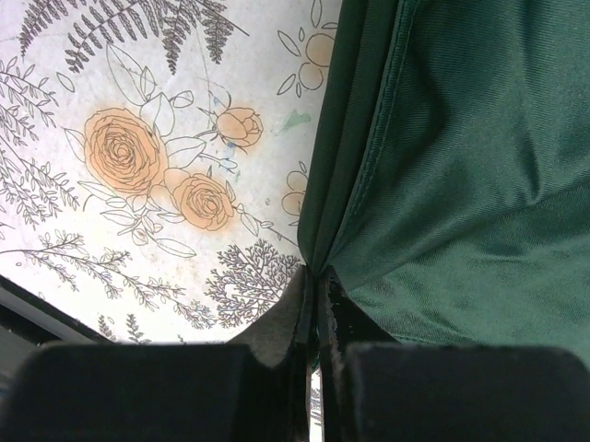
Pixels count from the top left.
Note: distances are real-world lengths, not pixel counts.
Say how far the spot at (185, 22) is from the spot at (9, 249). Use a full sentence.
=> In the real scene, the spot at (185, 22) and the spot at (9, 249) are separated by 0.162 m, point to point.
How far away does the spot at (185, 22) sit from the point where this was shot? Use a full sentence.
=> From the lens, the spot at (185, 22) is about 0.150 m away.
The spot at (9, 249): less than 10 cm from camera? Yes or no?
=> No.
